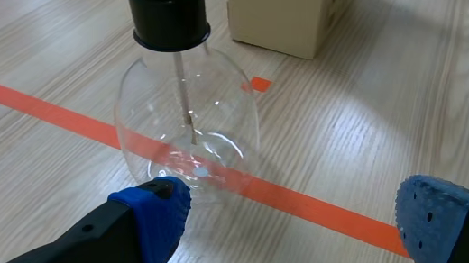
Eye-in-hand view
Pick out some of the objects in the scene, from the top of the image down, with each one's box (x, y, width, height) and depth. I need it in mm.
clear glass jar: [115, 42, 144, 160], 209 mm
orange tape: [251, 77, 20, 16], 344 mm

